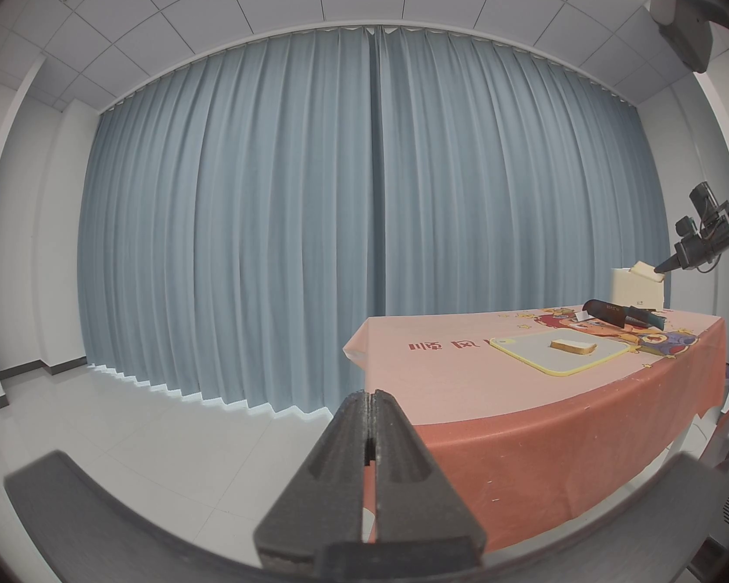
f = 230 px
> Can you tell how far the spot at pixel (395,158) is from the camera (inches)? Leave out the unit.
45.8
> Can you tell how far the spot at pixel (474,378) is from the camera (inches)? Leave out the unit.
11.7
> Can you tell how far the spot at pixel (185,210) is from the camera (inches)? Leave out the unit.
48.2
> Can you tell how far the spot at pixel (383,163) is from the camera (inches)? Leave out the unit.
45.9
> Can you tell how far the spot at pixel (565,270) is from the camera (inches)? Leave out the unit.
48.3
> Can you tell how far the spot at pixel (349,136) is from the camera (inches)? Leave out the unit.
45.9
